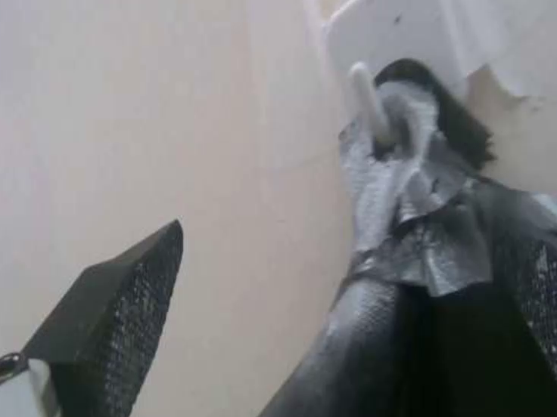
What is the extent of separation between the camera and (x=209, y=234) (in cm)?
23.5

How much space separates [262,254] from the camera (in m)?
0.208

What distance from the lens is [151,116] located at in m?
0.263

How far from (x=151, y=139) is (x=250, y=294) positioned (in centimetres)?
11.4

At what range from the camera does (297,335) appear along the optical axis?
198 mm

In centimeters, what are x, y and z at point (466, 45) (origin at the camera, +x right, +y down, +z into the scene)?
(7.0, -4.6, 13.3)

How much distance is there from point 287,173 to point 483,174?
9.4cm

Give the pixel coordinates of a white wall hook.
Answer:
[368, 105]

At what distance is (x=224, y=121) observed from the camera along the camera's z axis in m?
0.219

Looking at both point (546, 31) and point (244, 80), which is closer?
point (546, 31)

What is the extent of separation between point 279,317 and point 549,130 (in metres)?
0.142

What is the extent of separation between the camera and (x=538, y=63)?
12.3 centimetres

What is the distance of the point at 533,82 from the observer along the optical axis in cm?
12.4

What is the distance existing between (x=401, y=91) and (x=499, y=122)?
0.124 ft

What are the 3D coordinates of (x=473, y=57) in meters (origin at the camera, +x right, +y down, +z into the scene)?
(0.073, -0.043, 0.133)

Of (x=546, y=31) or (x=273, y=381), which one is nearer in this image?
(x=546, y=31)

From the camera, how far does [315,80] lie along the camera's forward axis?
178 mm

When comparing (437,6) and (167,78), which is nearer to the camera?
(437,6)
